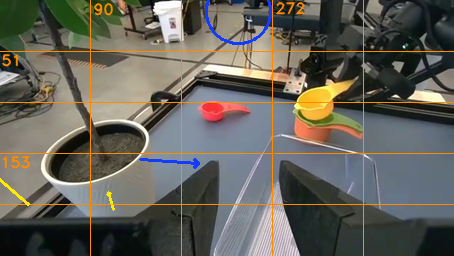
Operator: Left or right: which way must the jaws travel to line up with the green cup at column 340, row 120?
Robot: right
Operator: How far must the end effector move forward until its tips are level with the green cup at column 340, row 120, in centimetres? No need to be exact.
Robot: 36 centimeters
